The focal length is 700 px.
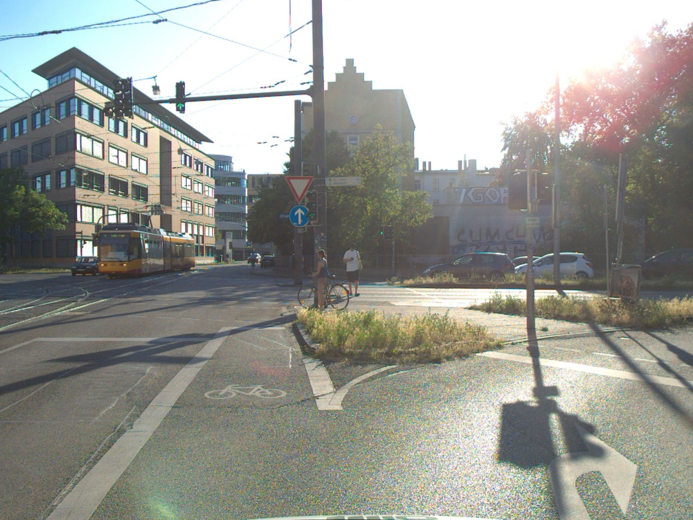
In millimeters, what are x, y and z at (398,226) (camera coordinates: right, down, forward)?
(3547, -2202, 47951)

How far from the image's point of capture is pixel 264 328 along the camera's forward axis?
14.1m

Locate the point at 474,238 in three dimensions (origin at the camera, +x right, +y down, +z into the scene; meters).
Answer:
(10.05, -1.57, 54.92)

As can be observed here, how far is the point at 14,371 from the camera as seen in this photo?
28.2 feet

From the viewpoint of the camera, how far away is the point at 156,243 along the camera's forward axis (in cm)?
5325

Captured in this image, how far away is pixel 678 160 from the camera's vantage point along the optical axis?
177 ft

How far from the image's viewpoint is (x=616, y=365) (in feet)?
31.5

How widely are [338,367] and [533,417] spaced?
3.26 m

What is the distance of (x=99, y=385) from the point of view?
7.63 metres

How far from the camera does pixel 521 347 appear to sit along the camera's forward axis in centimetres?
1124

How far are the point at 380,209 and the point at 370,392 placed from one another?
40.4 metres

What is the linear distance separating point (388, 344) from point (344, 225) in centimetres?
3620

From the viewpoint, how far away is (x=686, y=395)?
7523 millimetres

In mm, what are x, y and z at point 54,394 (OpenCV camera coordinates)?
(-2995, 1318, 7170)

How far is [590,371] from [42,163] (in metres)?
80.3

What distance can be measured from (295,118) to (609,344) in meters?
22.5

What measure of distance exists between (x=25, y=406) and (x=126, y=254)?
4015 cm

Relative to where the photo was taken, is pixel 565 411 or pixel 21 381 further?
pixel 21 381

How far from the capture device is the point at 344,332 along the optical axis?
10.7 metres

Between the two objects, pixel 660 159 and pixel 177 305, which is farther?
pixel 660 159

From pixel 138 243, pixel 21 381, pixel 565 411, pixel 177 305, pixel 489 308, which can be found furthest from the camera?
pixel 138 243

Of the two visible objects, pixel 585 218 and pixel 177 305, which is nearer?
pixel 177 305

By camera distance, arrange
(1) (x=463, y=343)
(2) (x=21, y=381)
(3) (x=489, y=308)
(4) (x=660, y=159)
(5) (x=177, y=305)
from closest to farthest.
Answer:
(2) (x=21, y=381) → (1) (x=463, y=343) → (3) (x=489, y=308) → (5) (x=177, y=305) → (4) (x=660, y=159)
